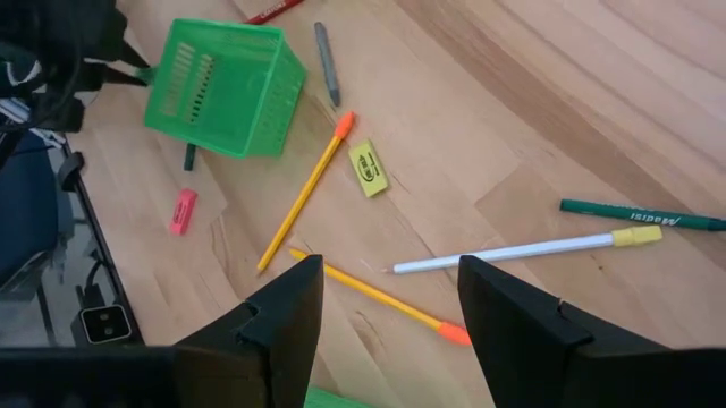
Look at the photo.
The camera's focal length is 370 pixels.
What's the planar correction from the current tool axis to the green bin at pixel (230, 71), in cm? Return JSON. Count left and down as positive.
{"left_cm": 15.1, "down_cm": -5.3}
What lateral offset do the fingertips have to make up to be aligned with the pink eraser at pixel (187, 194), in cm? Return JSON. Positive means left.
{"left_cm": 20.1}
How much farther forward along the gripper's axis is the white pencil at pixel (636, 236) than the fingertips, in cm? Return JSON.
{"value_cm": 10.6}
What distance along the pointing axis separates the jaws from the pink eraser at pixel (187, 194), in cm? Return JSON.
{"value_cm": 29.0}
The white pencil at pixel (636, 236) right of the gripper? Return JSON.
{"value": true}
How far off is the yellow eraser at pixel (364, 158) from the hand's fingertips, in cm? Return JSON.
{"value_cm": 21.1}
